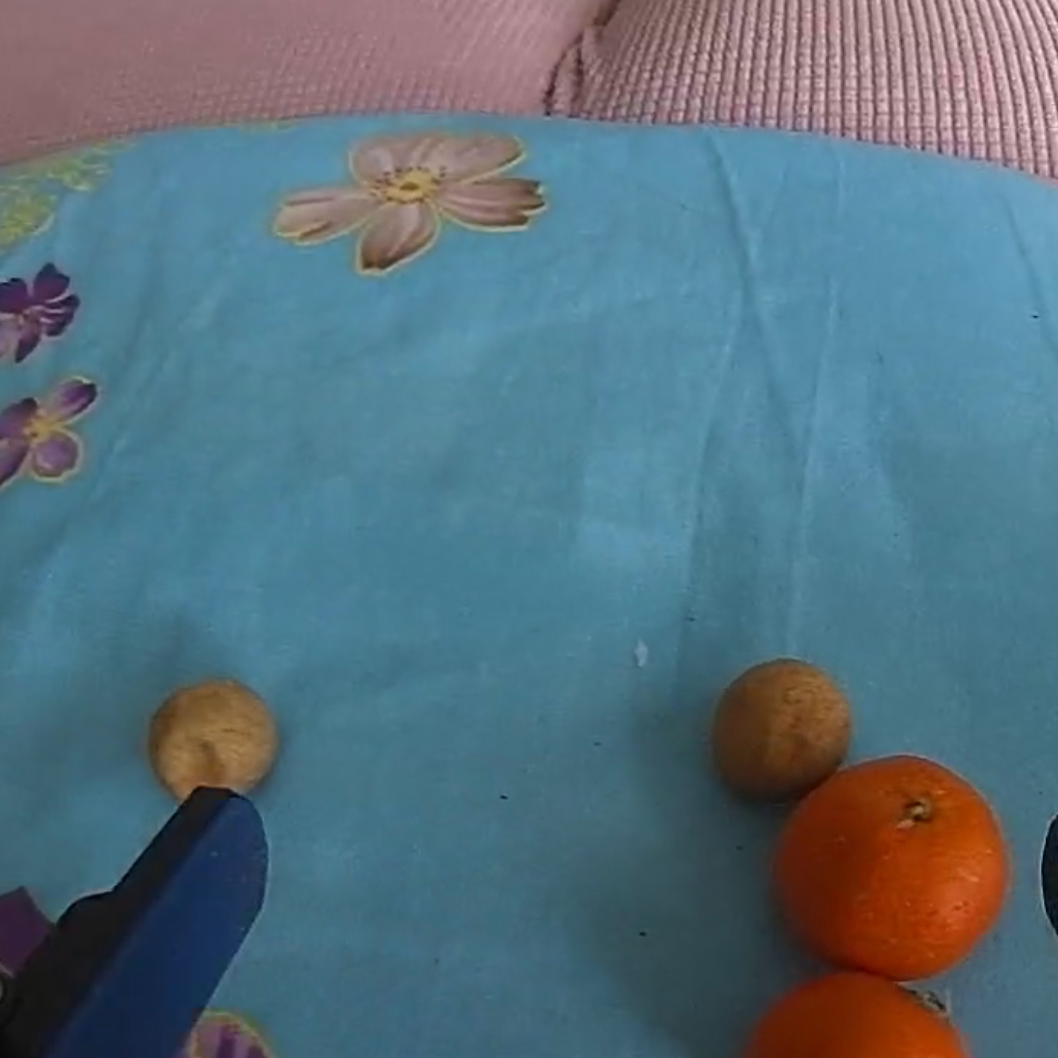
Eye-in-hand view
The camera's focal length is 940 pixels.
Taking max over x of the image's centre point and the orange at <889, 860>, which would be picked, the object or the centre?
the object
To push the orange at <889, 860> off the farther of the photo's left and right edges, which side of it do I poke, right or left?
right
